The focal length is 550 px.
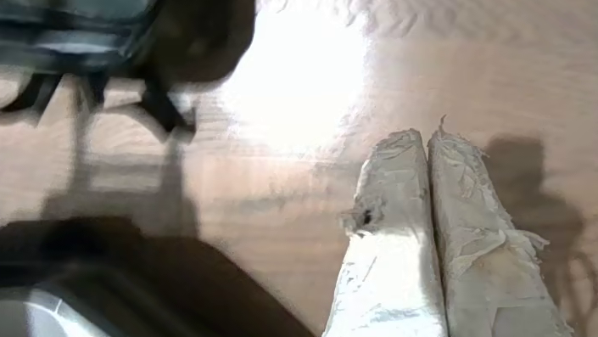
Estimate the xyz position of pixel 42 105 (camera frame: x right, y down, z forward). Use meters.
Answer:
(-0.272, -0.067, 0.631)

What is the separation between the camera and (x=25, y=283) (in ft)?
1.28

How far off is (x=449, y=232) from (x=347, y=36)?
506mm

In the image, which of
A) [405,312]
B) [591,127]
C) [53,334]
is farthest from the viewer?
[591,127]

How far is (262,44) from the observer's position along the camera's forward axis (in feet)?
1.94

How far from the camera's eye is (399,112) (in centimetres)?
57.7

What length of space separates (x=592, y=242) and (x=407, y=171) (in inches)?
21.88

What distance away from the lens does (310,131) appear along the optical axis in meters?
0.59

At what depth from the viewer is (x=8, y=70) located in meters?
0.63

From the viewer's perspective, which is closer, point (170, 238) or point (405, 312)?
point (405, 312)

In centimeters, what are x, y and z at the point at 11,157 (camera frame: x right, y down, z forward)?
(-31.1, -1.1, 64.6)

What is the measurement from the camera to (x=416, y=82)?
1.872 ft

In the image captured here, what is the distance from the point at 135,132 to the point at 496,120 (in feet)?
1.28

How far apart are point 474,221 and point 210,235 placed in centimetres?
55.2

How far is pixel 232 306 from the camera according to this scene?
0.63m

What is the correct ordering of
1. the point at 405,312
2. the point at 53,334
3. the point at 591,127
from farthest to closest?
1. the point at 591,127
2. the point at 53,334
3. the point at 405,312

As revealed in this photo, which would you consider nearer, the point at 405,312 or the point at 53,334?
the point at 405,312

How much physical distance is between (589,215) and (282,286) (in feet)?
1.16

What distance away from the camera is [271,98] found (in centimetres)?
59.6

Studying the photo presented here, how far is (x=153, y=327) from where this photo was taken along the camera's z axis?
1.394ft

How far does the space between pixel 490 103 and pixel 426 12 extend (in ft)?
0.39

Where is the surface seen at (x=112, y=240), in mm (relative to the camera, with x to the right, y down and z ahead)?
(-206, 82, 643)
